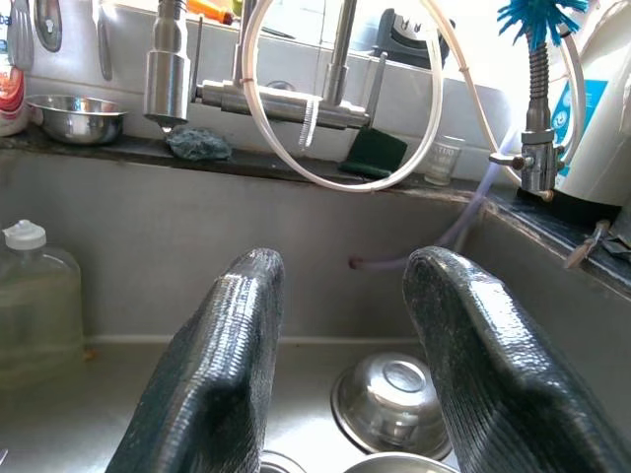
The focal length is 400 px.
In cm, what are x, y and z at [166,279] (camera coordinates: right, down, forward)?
(-17.0, 4.6, 44.4)

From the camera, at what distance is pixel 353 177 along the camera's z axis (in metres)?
0.450

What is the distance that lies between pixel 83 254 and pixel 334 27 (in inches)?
14.20

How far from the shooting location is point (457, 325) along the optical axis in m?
0.072

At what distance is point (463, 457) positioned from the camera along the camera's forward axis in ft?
0.232

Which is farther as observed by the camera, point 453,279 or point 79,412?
point 79,412

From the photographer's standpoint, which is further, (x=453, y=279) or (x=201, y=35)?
(x=201, y=35)

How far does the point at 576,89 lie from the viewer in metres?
0.377

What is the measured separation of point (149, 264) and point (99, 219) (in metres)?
0.069

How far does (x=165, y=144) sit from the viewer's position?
411 mm

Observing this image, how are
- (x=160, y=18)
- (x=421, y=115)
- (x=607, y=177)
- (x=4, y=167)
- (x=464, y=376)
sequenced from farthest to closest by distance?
(x=421, y=115) → (x=607, y=177) → (x=4, y=167) → (x=160, y=18) → (x=464, y=376)

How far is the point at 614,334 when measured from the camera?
320 millimetres

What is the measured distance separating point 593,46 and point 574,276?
0.256m

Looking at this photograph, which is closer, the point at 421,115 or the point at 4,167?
the point at 4,167

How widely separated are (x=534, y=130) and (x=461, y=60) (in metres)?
0.119

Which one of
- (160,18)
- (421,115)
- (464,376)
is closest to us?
(464,376)

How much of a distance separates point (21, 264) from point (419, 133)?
0.444 meters

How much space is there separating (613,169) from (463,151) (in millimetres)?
161

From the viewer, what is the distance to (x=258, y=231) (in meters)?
0.445

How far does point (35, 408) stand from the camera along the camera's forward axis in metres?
0.375

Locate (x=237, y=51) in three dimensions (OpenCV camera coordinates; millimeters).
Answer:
(-79, -183, 385)

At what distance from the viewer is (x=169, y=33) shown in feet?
0.693

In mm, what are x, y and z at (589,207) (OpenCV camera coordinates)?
(302, -35, 437)
